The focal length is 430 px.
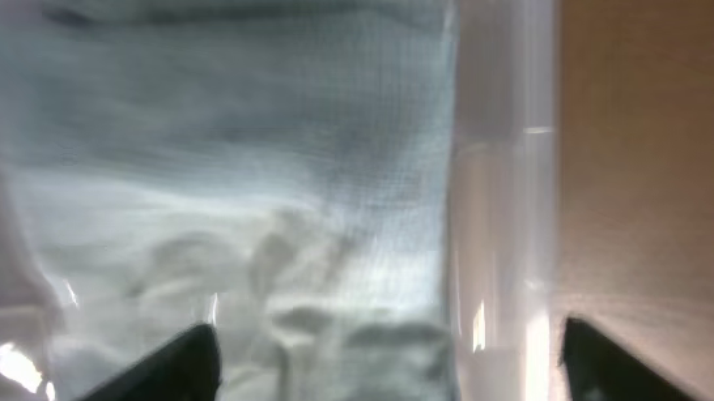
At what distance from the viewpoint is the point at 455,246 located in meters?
0.268

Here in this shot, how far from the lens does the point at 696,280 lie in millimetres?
264

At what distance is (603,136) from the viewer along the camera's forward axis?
0.822 ft

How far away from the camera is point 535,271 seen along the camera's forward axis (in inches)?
10.59

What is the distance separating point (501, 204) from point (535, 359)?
0.110 m

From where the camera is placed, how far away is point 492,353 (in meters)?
0.282

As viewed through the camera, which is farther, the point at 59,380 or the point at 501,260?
the point at 59,380

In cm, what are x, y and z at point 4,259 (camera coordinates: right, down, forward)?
(-22.6, 3.8, 27.9)

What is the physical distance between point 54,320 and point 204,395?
0.833ft

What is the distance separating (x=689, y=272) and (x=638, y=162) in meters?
0.082

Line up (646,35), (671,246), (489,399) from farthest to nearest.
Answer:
(489,399)
(671,246)
(646,35)

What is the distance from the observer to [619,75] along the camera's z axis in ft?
0.797

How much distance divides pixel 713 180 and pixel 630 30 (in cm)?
10.7

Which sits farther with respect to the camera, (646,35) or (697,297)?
(697,297)

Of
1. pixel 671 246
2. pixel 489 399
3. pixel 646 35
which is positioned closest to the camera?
pixel 646 35

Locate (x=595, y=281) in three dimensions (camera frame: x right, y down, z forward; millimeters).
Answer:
(154, 52, 268)

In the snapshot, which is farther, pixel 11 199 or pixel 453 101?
pixel 11 199

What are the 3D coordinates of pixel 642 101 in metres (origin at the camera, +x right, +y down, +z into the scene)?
(0.172, -0.060, 0.245)

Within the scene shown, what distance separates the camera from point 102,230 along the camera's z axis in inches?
10.54

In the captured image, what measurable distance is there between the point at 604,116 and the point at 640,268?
101mm

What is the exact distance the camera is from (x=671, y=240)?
26.0cm

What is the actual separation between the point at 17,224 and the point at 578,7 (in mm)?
365

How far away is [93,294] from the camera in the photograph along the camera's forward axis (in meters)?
0.277
